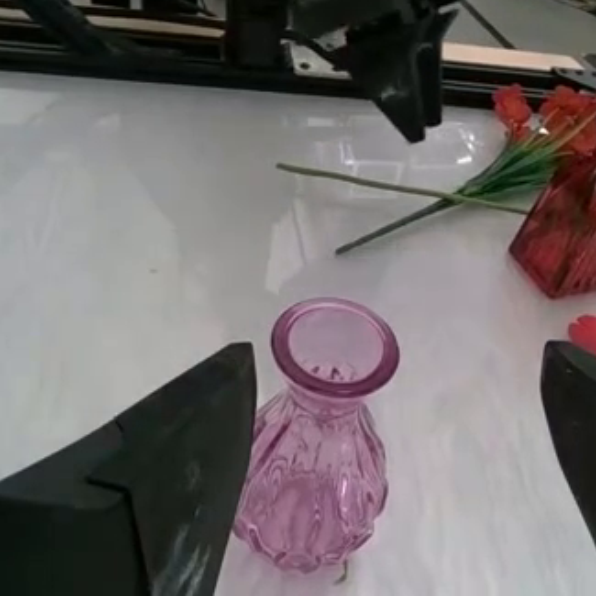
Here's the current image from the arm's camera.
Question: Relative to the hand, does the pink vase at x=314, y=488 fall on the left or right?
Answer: left

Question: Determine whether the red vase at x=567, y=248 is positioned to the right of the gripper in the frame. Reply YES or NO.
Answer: YES

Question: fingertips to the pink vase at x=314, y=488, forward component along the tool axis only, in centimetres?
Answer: 5.9 cm

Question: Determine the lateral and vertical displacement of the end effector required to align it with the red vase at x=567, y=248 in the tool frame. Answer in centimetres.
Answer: 13.1 cm to the right, 6.5 cm down

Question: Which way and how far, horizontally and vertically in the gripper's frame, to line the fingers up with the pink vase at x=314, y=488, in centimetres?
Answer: 2.1 cm to the left, 7.9 cm down

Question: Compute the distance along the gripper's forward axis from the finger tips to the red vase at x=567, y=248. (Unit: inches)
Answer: 10.4 in

